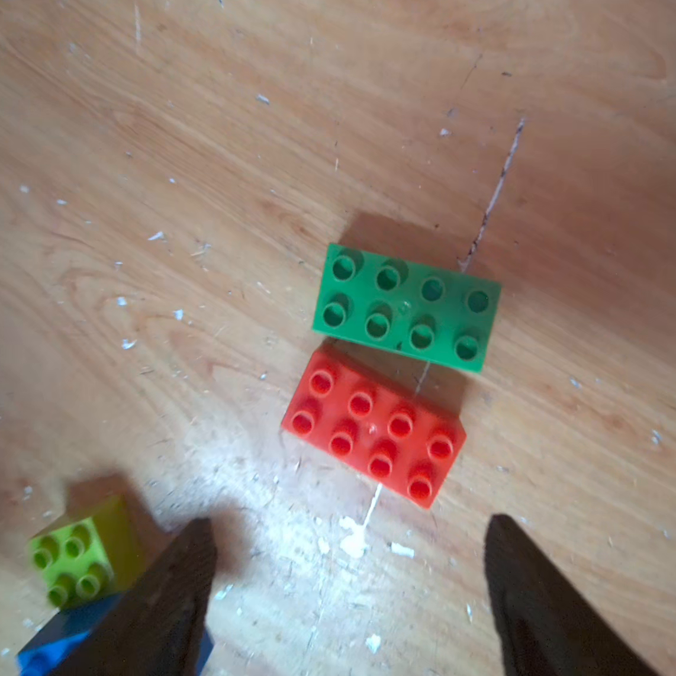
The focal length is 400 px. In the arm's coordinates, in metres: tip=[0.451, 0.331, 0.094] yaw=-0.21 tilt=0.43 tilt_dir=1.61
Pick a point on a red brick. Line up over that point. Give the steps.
Red brick: pixel (374, 437)
Where the gripper would land: (371, 452)
Offset right in the image ≈ 0.000 m
Offset up in the image ≈ 0.004 m
Image right, in the arm's axes = (cos(yaw), sin(yaw)) = (cos(-0.21), sin(-0.21)) = (0.978, -0.208)
Image up, in the arm's axes = (-sin(yaw), cos(yaw)) = (0.208, 0.978)
Move = offset right · image right + offset up · image up = 0.000 · (0.978, -0.208) + 0.004 · (0.208, 0.978) = (0.001, 0.004) m
Goal = tip + move = (0.451, 0.331) + (0.001, 0.004) = (0.452, 0.335) m
Distance to move = √(0.001² + 0.004²) = 0.004 m
Already lined up (within 0.02 m)? 0.004 < 0.02, so yes
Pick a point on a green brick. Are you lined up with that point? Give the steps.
Green brick: pixel (406, 307)
Where the gripper would land: (371, 452)
Offset right in the image ≈ 0.012 m
Offset up in the image ≈ 0.051 m
Image right, in the arm's axes = (cos(yaw), sin(yaw)) = (cos(-0.21), sin(-0.21)) = (0.978, -0.208)
Image up, in the arm's axes = (-sin(yaw), cos(yaw)) = (0.208, 0.978)
Move = offset right · image right + offset up · image up = 0.012 · (0.978, -0.208) + 0.051 · (0.208, 0.978) = (0.022, 0.047) m
Goal = tip + move = (0.451, 0.331) + (0.022, 0.047) = (0.473, 0.378) m
Distance to move = √(0.022² + 0.047²) = 0.052 m
Lined up (within 0.02 m)? 0.052 ≥ 0.02, so no
